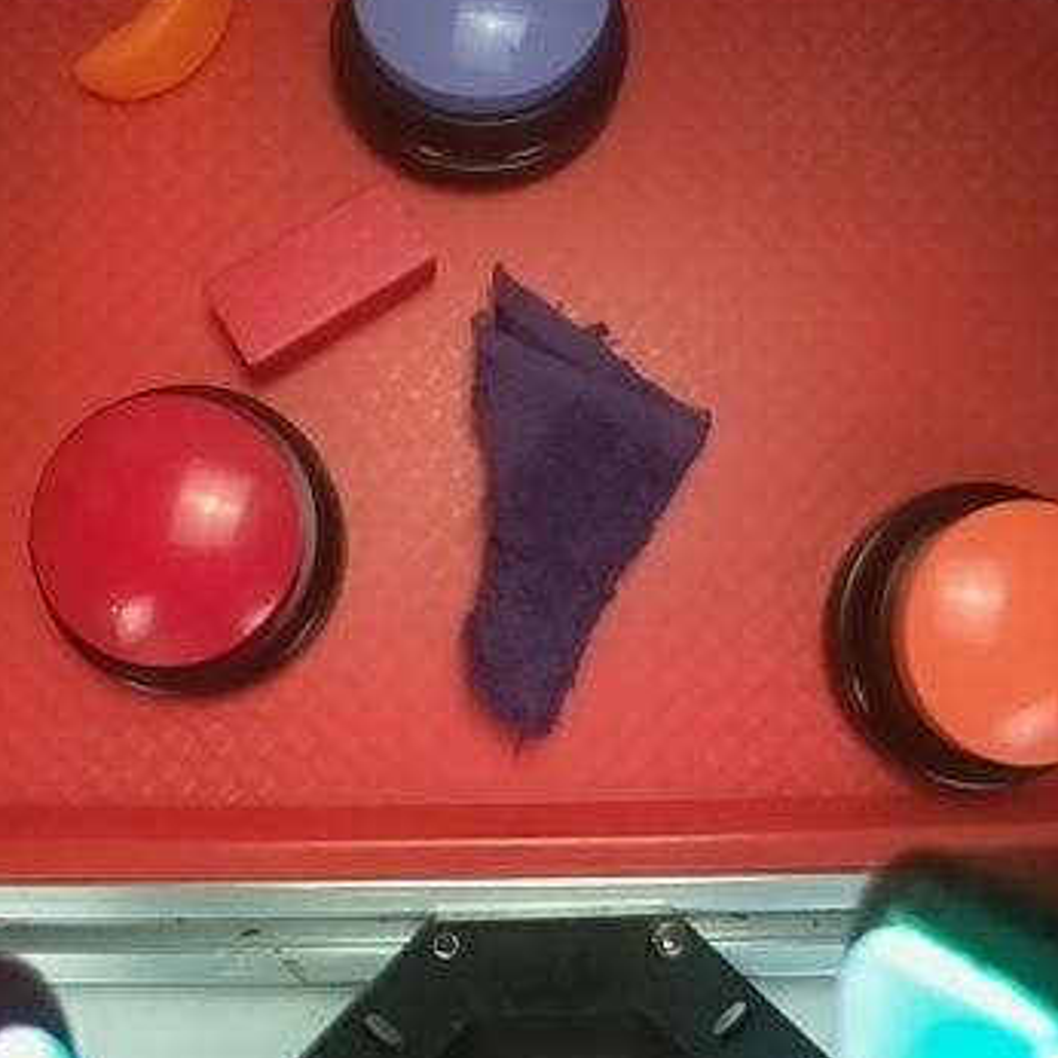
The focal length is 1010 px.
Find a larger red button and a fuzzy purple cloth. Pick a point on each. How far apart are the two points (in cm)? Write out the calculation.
Larger red button: at (169, 524), depth ≈ 25.2 cm
Fuzzy purple cloth: at (564, 506), depth ≈ 27.6 cm
Difference across the image ≈ 10.1 cm
Depth difference = 27.6 − 25.2 = 2.4 cm
Total distance = √(difference across the image² + depth difference²) = √(10.1² + 2.4²) = 10.4 cm
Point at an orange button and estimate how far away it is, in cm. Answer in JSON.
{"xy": [1022, 631], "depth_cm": 25.5}
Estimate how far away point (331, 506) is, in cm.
27.6
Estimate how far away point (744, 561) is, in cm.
28.9
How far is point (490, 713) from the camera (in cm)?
28.6
